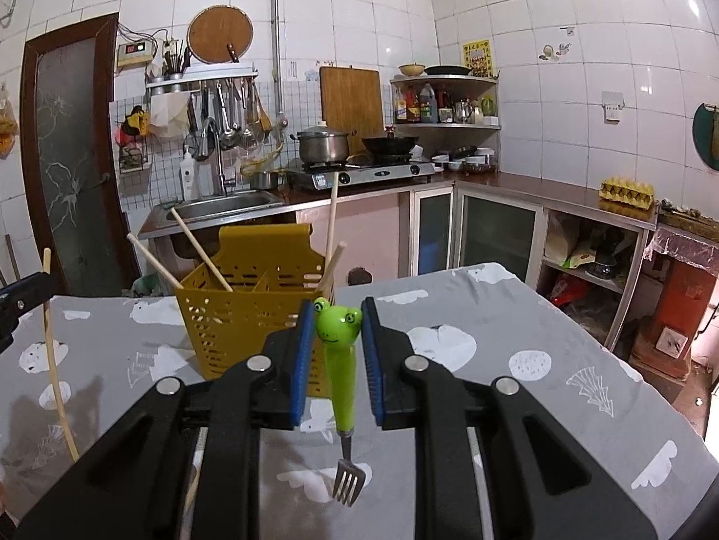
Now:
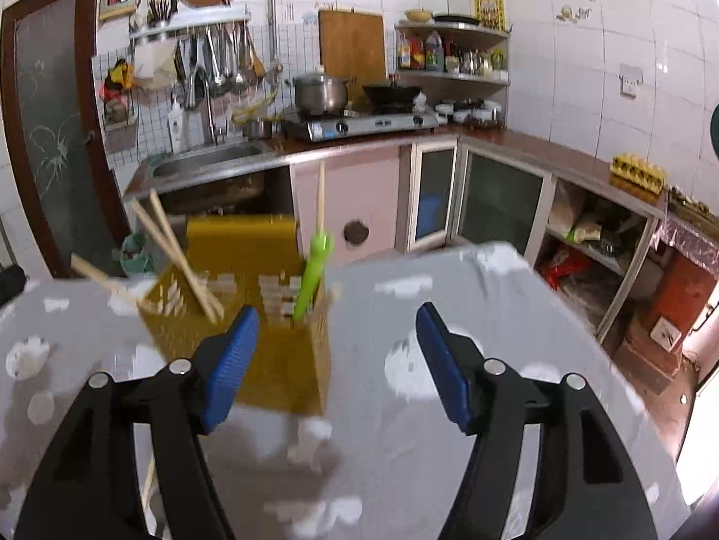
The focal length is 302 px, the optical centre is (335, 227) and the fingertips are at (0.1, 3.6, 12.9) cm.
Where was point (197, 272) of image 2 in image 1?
[224, 273]
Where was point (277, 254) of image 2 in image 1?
[297, 251]
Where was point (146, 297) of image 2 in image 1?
[182, 284]
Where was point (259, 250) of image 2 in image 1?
[281, 247]
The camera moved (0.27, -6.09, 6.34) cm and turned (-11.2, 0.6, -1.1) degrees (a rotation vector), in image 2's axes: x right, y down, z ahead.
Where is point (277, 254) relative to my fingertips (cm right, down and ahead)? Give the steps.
Match in image 1: (297, 251)
Lens distortion: small
Corrected for the turn = (297, 251) rotated by (11.2, -0.6, 1.1) degrees = (294, 191)
Disparity in y = 191 - 254 = -63 px
Pixels from centre = 191 - 227 = -36 px
Depth = (focal length · move down - pixels from centre · move ahead) / disparity = (302 · (-6.09) - (-36) · 6.34) / (-63) = (-1839.18 - (-228.24)) / (-63) = -1610.94 / (-63) = 25.6 cm
Right of the camera = (x - centre x) · depth / focal length = (277 - 335) · 25.6 / 302 = -4.9 cm
Down from the camera = (y - centre y) · depth / focal length = (254 - 227) · 25.6 / 302 = 2.3 cm
From the fingertips = (right, down, depth) - fingertips = (-4.9, 2.3, 25.6) - (0.1, 3.6, 12.9) = (-5.0, -1.3, 12.7) cm
Between the fingers? no
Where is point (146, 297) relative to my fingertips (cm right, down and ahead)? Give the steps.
Match in image 1: (182, 284)
Lens distortion: too large to triangulate
Depth ≈ 21.6 cm
Right of the camera ≈ -16.1 cm
Down from the camera ≈ 5.9 cm
From the fingertips = (right, down, depth) - fingertips = (-16.1, 5.9, 21.6) - (0.1, 3.6, 12.9) = (-16.2, 2.3, 8.7) cm
Between the fingers? no
